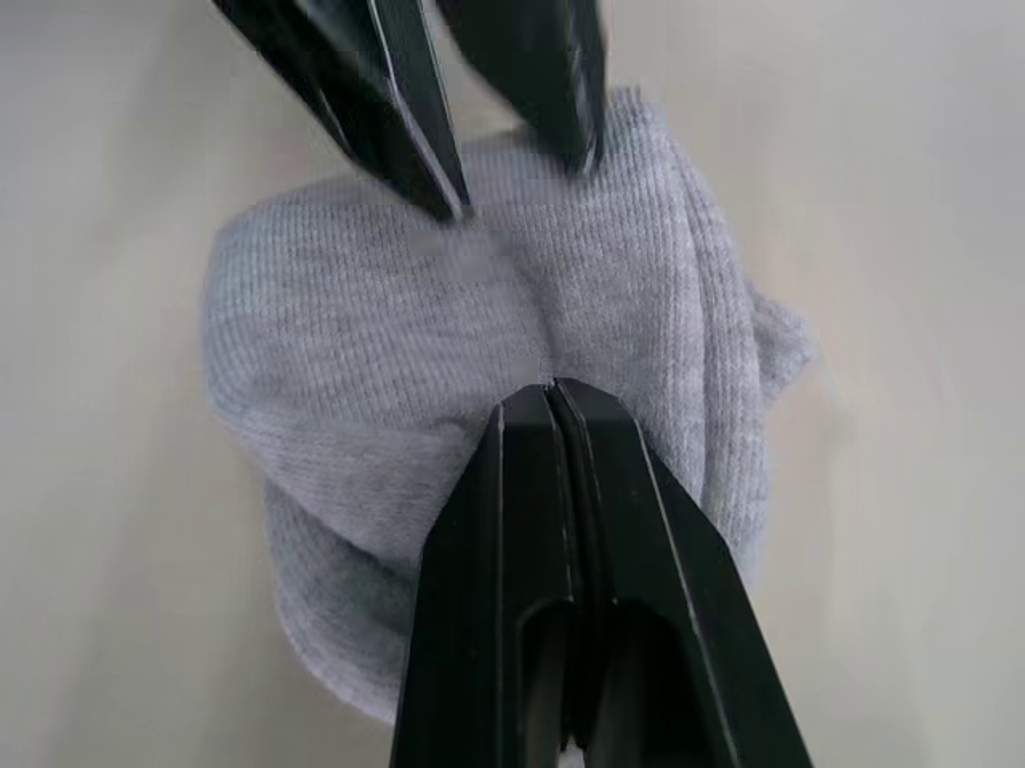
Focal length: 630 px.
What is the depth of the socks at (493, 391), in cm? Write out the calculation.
Physical span ≈ 8.1 cm
Opposite edges: (265, 489), (750, 282)
Apparent span = √((750 − 265)² + (489 − 282)²) = 527 px
Distance = focal length × physical span / apparent span = 630 × 8.1 / 527 = 9.7 cm
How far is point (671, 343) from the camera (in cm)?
9.2
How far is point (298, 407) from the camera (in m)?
0.090
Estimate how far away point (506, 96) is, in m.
0.095
